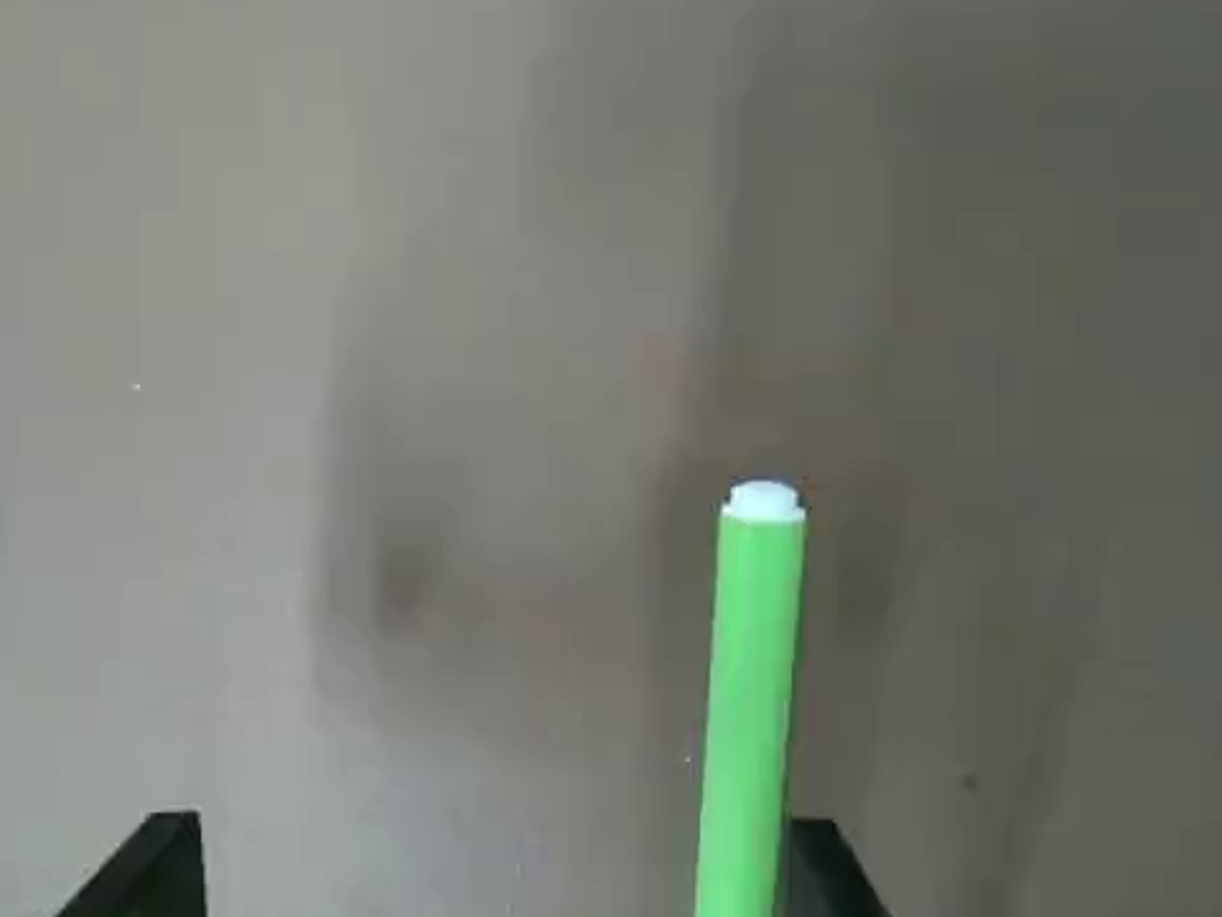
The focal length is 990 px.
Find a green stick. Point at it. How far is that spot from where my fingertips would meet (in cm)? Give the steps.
Where the fingertips would meet: pixel (499, 831), depth ~ 15.6 cm
Green stick: pixel (759, 528), depth ~ 17.6 cm
Ahead = object depth - fingertip depth = 17.6 - 15.6 = 2.0 cm
Right of the fingertips ~ 4.5 cm
Down from the fingertips ~ -4.7 cm
Straight-line distance = sqrt(ahead**2 + right**2 + down**2) = sqrt(2.0**2 + 4.5**2 + (-4.7)**2) = 6.8 cm
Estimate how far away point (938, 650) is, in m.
0.187
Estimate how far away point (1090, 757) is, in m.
0.186
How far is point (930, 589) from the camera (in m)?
0.185
